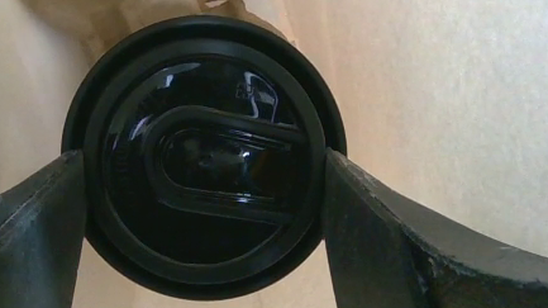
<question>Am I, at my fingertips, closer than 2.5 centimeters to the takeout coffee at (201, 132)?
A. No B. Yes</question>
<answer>B</answer>
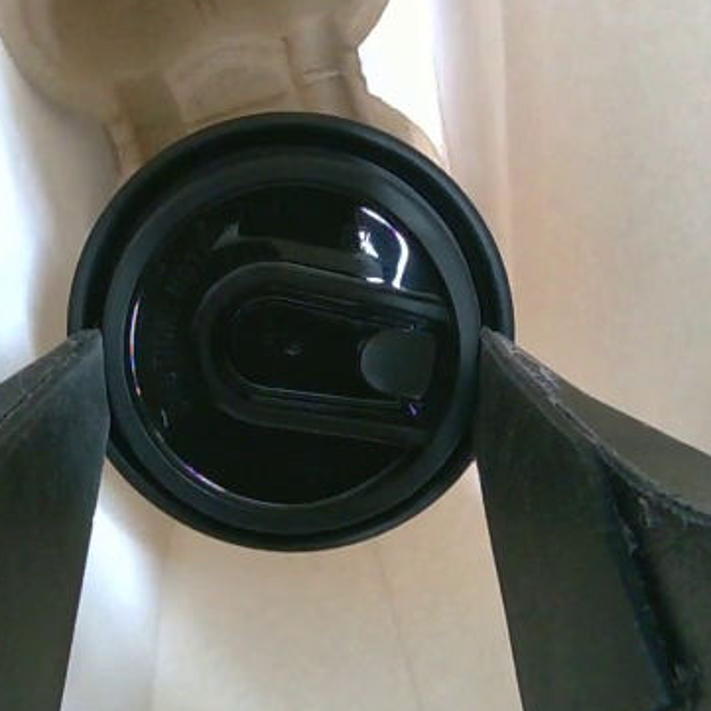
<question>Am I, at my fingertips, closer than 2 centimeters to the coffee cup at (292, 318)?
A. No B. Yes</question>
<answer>B</answer>
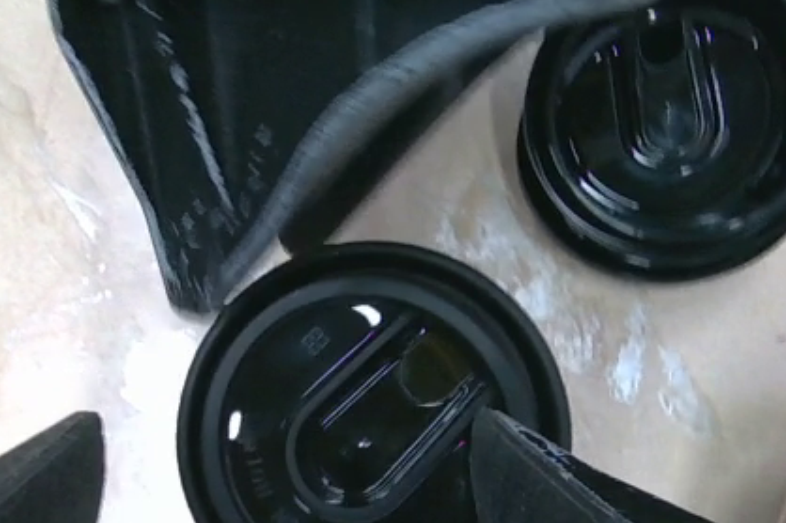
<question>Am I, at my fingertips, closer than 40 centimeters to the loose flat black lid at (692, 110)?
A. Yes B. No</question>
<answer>A</answer>
